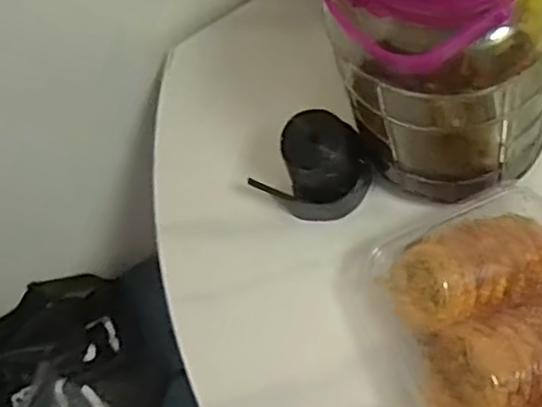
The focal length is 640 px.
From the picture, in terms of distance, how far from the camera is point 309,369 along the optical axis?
0.531 meters

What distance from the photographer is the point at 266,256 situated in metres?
0.588

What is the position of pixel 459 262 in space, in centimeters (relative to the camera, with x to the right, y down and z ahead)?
(13.7, 4.3, 44.5)

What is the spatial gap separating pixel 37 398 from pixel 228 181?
42.0 cm

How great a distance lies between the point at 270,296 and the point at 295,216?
0.076m

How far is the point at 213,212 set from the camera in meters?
0.608

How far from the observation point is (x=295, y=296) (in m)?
0.564

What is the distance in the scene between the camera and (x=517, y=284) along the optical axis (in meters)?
0.450

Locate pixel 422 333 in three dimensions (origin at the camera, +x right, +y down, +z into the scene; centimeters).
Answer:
(11.7, 10.0, 48.0)

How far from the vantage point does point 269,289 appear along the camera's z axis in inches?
22.65

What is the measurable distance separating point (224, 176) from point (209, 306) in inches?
4.66

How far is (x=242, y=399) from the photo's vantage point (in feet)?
1.772

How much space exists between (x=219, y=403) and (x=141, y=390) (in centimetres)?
36.8

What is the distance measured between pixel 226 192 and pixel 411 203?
0.556 feet

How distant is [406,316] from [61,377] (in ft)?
1.763

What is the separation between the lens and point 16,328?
898 millimetres

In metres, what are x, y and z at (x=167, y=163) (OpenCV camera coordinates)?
(-0.088, -0.037, 0.628)

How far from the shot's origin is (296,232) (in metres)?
0.588
